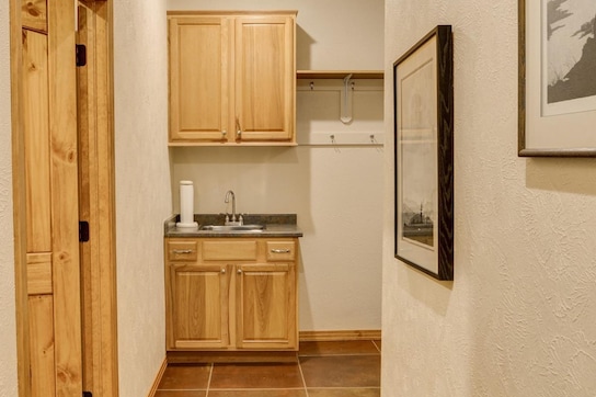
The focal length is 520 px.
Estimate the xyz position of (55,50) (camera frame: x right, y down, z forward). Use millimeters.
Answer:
(-1034, -628, 2181)

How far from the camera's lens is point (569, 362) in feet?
3.05

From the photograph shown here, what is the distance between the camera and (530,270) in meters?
1.06

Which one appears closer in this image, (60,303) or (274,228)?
(60,303)

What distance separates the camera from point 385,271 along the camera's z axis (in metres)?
2.24

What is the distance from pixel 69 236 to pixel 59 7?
3.23ft

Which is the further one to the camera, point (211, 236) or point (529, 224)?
point (211, 236)

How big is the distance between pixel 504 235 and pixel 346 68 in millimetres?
3276

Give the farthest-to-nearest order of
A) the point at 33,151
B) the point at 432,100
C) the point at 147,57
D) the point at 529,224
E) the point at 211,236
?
the point at 211,236 → the point at 147,57 → the point at 33,151 → the point at 432,100 → the point at 529,224

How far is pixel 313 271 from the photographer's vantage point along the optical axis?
434 cm

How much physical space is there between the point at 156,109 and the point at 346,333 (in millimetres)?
2372

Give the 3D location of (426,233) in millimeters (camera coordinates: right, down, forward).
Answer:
(404, 108, 1636)

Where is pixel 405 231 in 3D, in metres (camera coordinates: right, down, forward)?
(0.39, 0.12, 1.86)

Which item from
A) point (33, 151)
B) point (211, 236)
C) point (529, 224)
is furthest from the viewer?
point (211, 236)

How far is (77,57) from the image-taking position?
2.22 m

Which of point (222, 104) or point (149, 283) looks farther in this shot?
point (222, 104)

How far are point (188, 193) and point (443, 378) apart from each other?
9.13 feet

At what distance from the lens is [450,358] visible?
150 cm

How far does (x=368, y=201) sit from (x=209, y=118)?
1471 millimetres

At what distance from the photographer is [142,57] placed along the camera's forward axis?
300cm

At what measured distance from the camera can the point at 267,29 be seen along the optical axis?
389 cm

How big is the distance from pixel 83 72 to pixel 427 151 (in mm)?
1517

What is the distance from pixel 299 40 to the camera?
13.8ft
